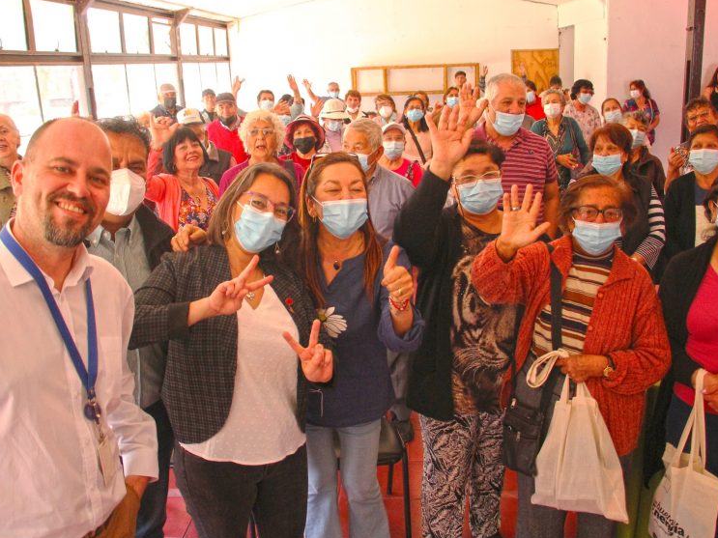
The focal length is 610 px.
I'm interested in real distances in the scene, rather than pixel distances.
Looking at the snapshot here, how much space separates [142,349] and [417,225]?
1.06 metres

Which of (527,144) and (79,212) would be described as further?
(527,144)

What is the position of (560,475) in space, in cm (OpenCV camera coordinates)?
(65, 67, 196)

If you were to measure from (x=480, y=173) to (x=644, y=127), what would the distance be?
2.81 meters

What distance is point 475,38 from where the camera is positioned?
42.6 feet

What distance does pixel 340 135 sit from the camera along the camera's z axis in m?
5.93

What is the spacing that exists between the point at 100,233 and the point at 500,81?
84.2 inches

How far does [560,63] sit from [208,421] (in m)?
12.9

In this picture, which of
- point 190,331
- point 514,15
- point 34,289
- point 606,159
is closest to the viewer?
point 34,289

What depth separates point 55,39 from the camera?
22.6 ft

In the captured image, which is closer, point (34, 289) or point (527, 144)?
point (34, 289)

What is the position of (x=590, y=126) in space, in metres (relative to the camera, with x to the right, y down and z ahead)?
(2.92, -1.80, 7.68)

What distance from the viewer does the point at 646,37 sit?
8.64 metres

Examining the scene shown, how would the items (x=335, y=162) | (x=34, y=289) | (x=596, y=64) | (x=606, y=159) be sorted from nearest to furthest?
(x=34, y=289) → (x=335, y=162) → (x=606, y=159) → (x=596, y=64)

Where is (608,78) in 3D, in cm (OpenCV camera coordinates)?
(363, -277, 889)

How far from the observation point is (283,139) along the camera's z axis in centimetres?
375

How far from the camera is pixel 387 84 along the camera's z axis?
13.1 m

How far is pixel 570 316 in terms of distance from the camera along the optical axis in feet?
6.58

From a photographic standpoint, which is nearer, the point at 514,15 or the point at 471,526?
the point at 471,526

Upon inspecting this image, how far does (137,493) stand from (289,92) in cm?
1314

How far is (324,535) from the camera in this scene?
2.13 m

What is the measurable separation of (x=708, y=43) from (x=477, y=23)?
5.70 metres

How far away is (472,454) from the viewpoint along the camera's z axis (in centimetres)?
228
